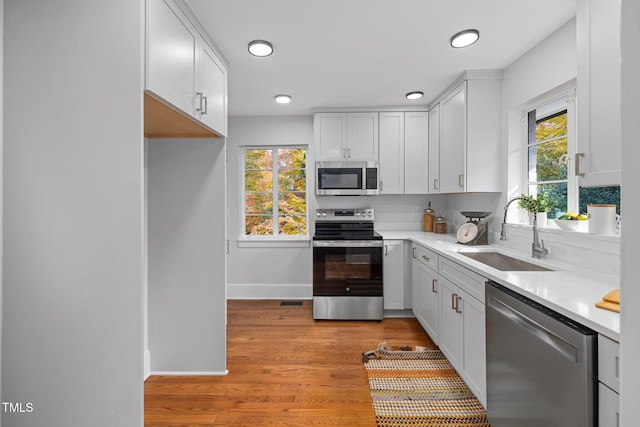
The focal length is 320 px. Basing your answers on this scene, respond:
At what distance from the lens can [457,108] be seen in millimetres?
2938

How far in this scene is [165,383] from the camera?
219 cm

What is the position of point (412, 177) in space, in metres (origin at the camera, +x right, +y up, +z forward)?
(1.08, 0.42, 3.71)

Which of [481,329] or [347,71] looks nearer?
[481,329]

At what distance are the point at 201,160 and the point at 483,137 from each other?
7.70ft

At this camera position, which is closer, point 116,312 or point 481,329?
point 116,312

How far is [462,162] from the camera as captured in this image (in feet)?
9.41

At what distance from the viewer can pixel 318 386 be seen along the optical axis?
2152mm

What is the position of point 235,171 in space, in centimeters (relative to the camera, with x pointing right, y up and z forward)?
(-108, 54, 404)

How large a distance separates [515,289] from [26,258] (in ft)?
6.91

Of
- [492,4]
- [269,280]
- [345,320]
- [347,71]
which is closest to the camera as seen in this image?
[492,4]

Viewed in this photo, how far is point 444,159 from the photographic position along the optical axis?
3.27 meters

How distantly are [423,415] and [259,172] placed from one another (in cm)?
316

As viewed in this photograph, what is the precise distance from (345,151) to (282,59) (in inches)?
56.3

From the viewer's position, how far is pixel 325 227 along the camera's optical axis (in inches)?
150

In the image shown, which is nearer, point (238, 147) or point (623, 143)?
point (623, 143)

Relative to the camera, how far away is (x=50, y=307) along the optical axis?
130 cm

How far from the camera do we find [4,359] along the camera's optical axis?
4.27 ft

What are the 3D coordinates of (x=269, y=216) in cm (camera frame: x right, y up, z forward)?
(-66, -4, 413)

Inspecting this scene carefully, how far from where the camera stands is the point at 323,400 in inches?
79.0

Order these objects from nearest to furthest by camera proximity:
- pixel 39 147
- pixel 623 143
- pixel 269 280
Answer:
pixel 623 143, pixel 39 147, pixel 269 280

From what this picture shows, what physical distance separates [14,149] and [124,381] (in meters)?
1.04

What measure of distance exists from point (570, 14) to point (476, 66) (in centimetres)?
75
